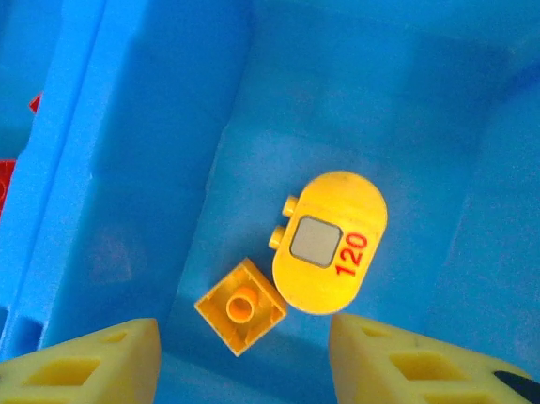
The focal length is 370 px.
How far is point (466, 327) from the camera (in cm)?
16.2
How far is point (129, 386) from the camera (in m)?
0.071
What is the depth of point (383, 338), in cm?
7.6
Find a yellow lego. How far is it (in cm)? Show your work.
Location: (242, 306)
Edge pixels: (215, 330), (269, 284)
Size in pixels = sqrt((269 - 215)**2 + (330 - 284)**2) = 71 px
True size ~ 3.4 cm
Distance from the camera = focal length * true size / size in pixels = 370 * 3.4 / 71 = 17.7 cm
